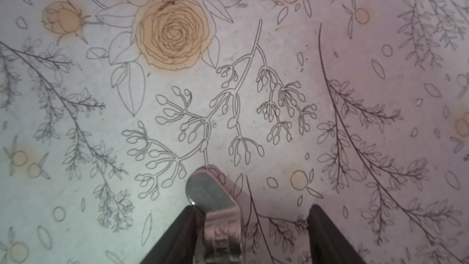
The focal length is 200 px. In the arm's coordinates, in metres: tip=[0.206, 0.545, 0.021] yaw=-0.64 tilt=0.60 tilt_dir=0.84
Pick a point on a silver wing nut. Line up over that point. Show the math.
Silver wing nut: pixel (213, 208)
Spot straight below the gripper: (249, 213)
Error right in the image ≈ -0.017 m
Error up in the image ≈ 0.006 m
Image right, in the arm's axes = (cos(yaw), sin(yaw)) = (cos(-0.64), sin(-0.64)) = (0.802, -0.597)
Image up, in the arm's axes = (-sin(yaw), cos(yaw)) = (0.597, 0.802)
Move = error right × image right + error up × image up = -0.017 × (0.802, -0.597) + 0.006 × (0.597, 0.802) = (-0.010, 0.015) m
Target = tip + move = (0.206, 0.545) + (-0.010, 0.015) = (0.196, 0.560) m
Length of the move = √((-0.010)² + 0.015²) = 0.018 m
Already lined up (within 0.02 m)? 0.018 < 0.02, so yes
